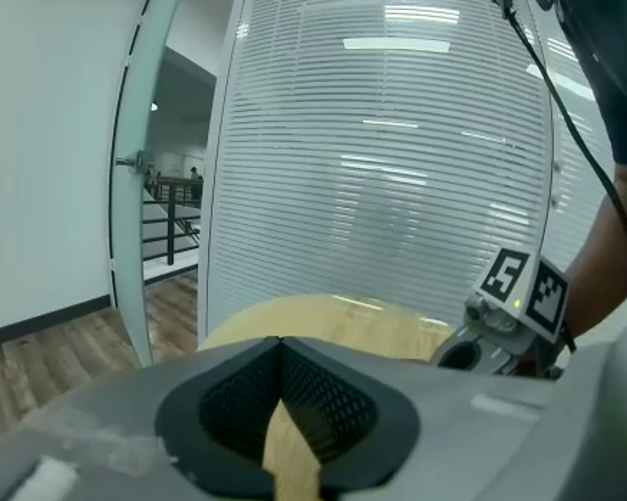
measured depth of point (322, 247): 678 mm
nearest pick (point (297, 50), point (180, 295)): point (297, 50)
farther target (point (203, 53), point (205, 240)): point (203, 53)
